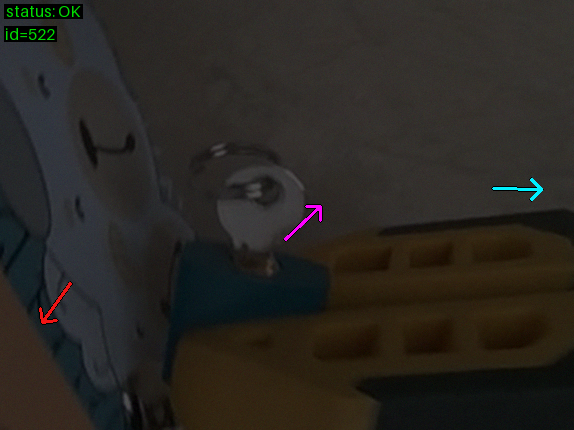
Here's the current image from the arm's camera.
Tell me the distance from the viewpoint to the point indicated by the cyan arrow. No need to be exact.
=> approx. 0.30 m
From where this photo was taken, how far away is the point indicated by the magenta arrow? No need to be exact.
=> approx. 0.27 m
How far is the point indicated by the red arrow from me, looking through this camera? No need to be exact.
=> approx. 0.13 m
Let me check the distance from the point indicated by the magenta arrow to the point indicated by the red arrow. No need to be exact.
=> approx. 0.15 m
